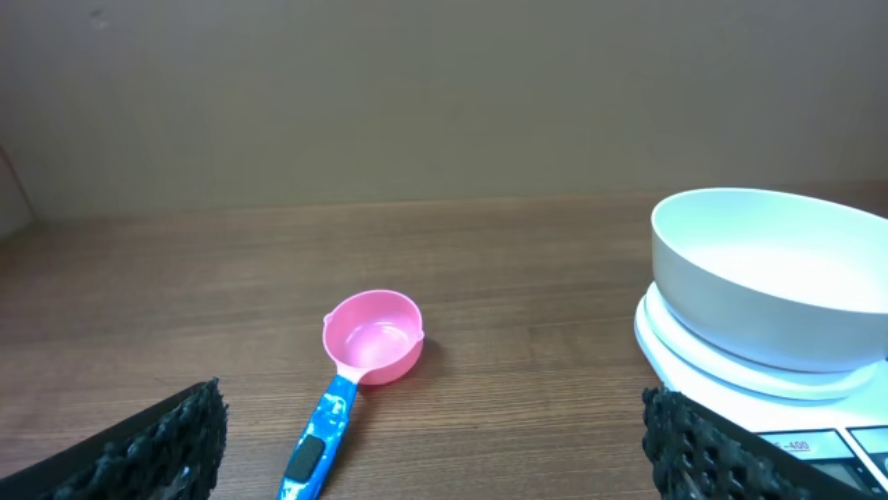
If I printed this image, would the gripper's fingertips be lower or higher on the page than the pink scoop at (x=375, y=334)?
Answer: lower
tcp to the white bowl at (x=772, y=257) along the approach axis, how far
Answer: 25.0 cm
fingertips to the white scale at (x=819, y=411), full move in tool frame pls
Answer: right: 22.7 cm; down: 13.3 cm; forward: 12.9 cm
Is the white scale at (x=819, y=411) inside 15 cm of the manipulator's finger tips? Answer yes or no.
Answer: no
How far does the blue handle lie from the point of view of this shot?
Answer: 26.1 cm
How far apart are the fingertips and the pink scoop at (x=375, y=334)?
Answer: 27.1 cm
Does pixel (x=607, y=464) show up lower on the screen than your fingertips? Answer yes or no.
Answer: yes
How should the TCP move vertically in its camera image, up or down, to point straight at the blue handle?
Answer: down
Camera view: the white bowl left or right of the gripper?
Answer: right
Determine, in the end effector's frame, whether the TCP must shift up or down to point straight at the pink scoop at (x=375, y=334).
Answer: down
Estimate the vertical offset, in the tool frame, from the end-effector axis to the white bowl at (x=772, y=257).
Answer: down: 9.0 cm
